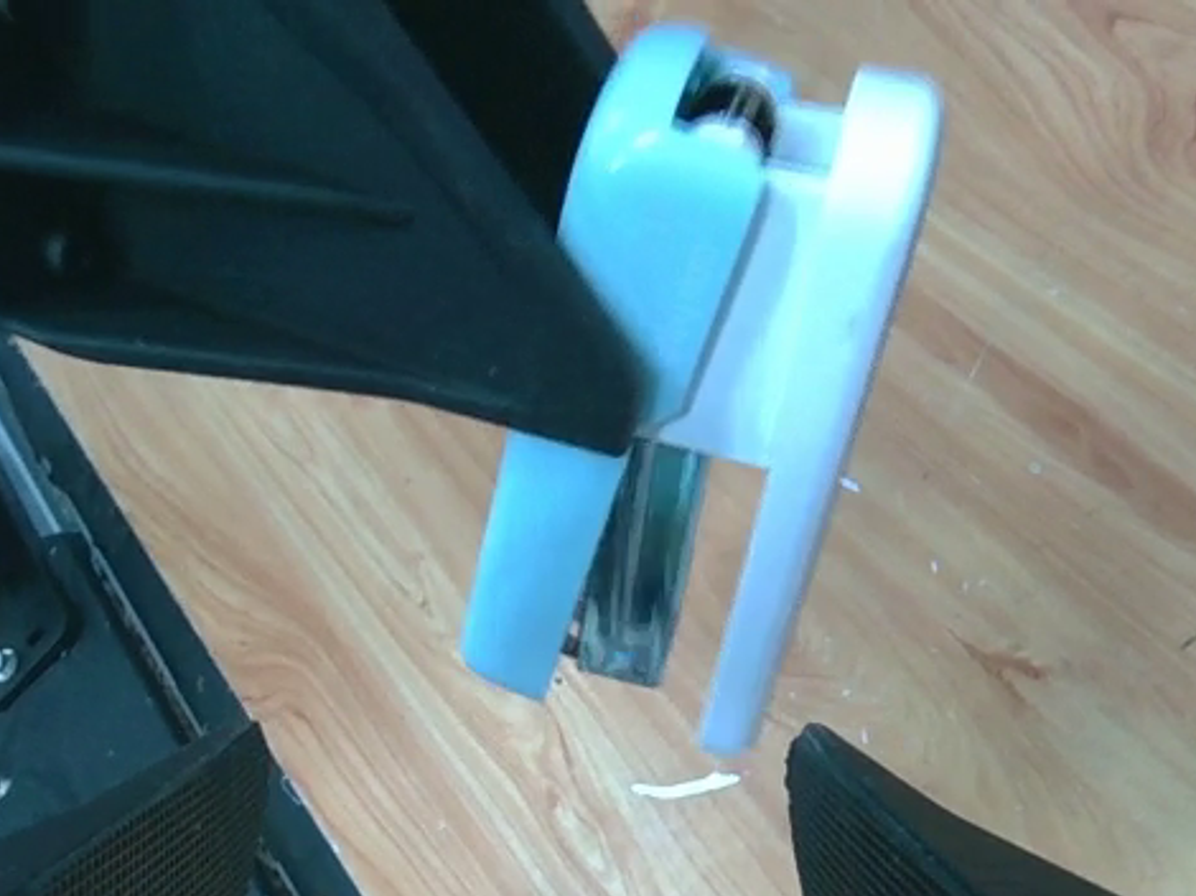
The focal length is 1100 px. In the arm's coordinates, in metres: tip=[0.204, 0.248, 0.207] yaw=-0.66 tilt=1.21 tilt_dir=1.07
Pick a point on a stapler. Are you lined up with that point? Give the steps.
Stapler: at (746, 197)
Where the gripper would land if it went straight down: (804, 862)
Gap right in the image: about 0.043 m, after correcting for the viewing angle (in raw pixels, the point is left of the landing spot)
Gap up in the image: about 0.047 m
Image right, in the arm's axes = (cos(yaw), sin(yaw)) = (cos(-0.66), sin(-0.66)) = (0.790, -0.613)
Image up, in the arm's axes = (-sin(yaw), cos(yaw)) = (0.613, 0.790)
Move = gap right * image right + gap up * image up = 0.043 * (0.790, -0.613) + 0.047 * (0.613, 0.790) = (0.063, 0.011) m
Goal = tip + move = (0.204, 0.248) + (0.063, 0.011) = (0.267, 0.259) m
Distance to move = sqrt(0.063^2 + 0.011^2) = 0.064 m
Lined up (within 0.02 m)? 0.064 >= 0.02, so no
